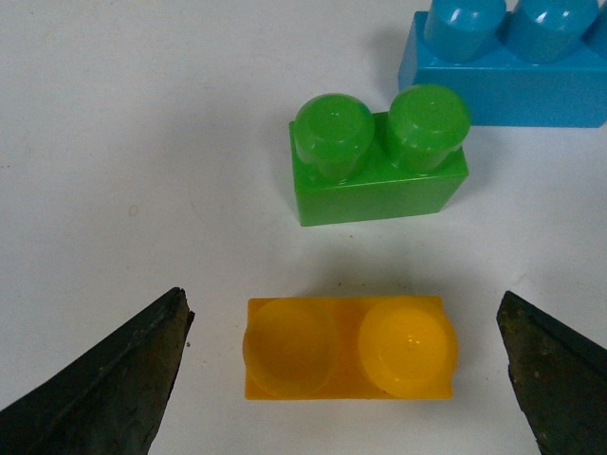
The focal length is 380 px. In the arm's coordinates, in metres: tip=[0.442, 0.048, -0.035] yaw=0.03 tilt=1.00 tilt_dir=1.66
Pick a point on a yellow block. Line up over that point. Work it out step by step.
Yellow block: at (346, 350)
Going straight down, the gripper lands at: (339, 316)
Gap right in the picture ≈ 0.002 m
Gap up in the picture ≈ -0.009 m
Picture right, in the arm's axes = (cos(yaw), sin(yaw)) = (cos(0.03), sin(0.03)) = (1.000, 0.030)
Picture up, in the arm's axes = (-sin(yaw), cos(yaw)) = (-0.030, 1.000)
Move = gap right × picture right + gap up × picture up = 0.002 × (1.000, 0.030) + (-0.009) × (-0.030, 1.000) = (0.002, -0.009) m
Target = tip + move = (0.442, 0.048) + (0.002, -0.009) = (0.444, 0.039) m
Length of the move = √(0.002² + (-0.009)²) = 0.009 m
Lined up before the move (within 0.02 m)? 0.009 < 0.02, so yes
